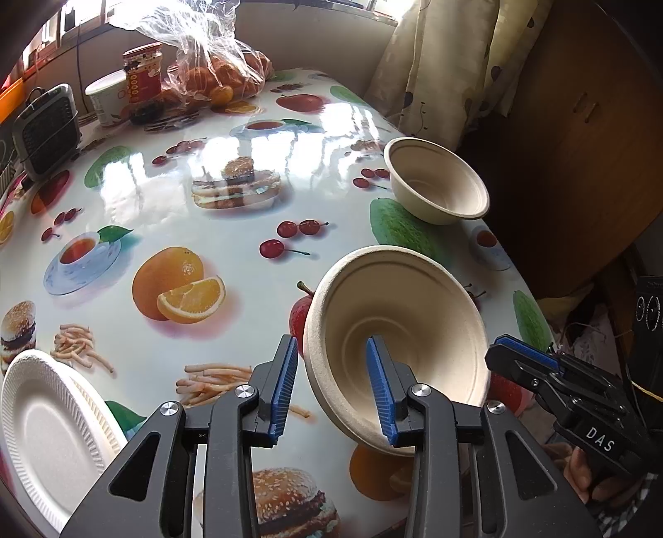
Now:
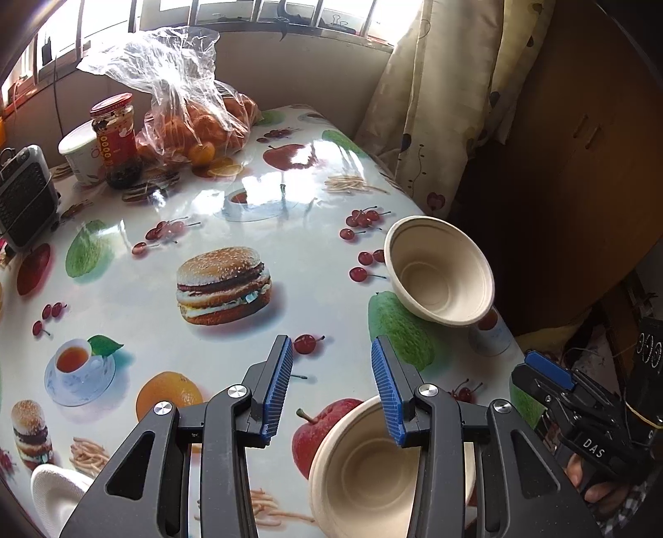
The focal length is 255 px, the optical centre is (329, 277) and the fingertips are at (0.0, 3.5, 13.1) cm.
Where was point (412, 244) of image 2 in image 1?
[410, 163]
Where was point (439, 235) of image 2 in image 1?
[434, 156]
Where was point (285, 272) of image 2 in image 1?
[294, 175]
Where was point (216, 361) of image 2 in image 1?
[222, 236]
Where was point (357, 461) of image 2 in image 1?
[358, 339]
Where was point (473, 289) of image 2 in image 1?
[469, 202]
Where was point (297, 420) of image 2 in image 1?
[297, 292]
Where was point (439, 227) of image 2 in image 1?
[433, 149]
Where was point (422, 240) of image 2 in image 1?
[418, 161]
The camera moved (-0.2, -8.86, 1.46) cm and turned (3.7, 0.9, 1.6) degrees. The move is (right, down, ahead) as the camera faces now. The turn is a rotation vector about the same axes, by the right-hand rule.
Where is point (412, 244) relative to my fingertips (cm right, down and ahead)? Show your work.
Same point in image 1: (410, 163)
Lens distortion: too large to triangulate
Depth by eye: about 27.5 cm
Right of the camera: about 9.4 cm
Down from the camera: about -3.7 cm
Offset = (right, down, depth) - fingertips = (9.4, -3.7, 27.5) - (0.0, 3.5, 13.1) = (9.4, -7.2, 14.4) cm
Between the fingers? no
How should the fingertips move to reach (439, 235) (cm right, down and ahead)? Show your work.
Same point in image 1: (434, 156)
Lens distortion: too large to triangulate
Depth by eye: about 27.3 cm
Right of the camera: about 12.7 cm
Down from the camera: about -4.9 cm
Offset = (right, down, depth) - fingertips = (12.7, -4.9, 27.3) - (0.0, 3.5, 13.1) = (12.7, -8.4, 14.2) cm
Between the fingers? no
